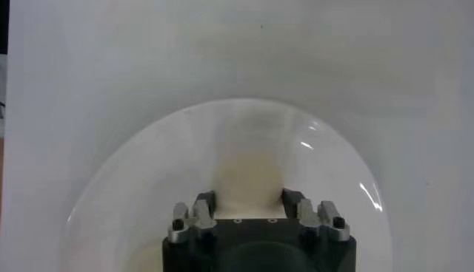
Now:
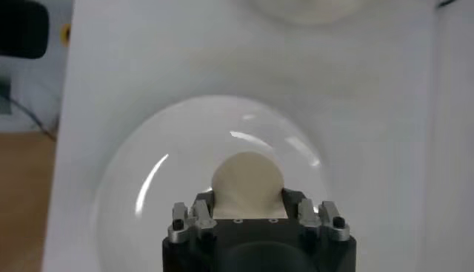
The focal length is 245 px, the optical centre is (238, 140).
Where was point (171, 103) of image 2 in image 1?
[162, 113]
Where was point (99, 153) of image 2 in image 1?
[64, 188]
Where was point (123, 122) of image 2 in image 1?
[95, 143]
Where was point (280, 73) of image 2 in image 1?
[315, 62]
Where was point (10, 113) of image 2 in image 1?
[2, 117]
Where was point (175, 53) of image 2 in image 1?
[164, 40]
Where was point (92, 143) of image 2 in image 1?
[53, 175]
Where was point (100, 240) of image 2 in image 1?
out of view
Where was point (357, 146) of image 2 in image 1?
[421, 159]
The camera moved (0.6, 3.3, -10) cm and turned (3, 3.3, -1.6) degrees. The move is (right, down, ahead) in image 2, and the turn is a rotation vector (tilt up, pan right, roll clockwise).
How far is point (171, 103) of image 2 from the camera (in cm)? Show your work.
Same point in image 1: (162, 113)
Lens distortion: small
Corrected for the turn = (162, 113) rotated by (-3, -3.3, 1.6) degrees = (147, 123)
Disparity in x = 147 - 171 = -24 px
Pixels from centre = 147 - 238 = -91 px
Depth = (focal length * move right - pixels from centre * move ahead) / disparity = (245 * 0.6 - (-91) * (-10)) / (-24) = (147 - 910) / (-24) = -763 / (-24) = 31.8 cm
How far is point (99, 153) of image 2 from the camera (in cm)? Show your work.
Same point in image 1: (64, 188)
Lens distortion: small
Corrected for the turn = (64, 188) rotated by (-3, -3.3, 1.6) degrees = (38, 199)
Disparity in x = 38 - 99 = -61 px
Pixels from centre = 38 - 238 = -200 px
Depth = (focal length * move right - pixels from centre * move ahead) / disparity = (245 * 0.6 - (-200) * (-10)) / (-61) = (147 - 2000) / (-61) = -1853 / (-61) = 30.4 cm
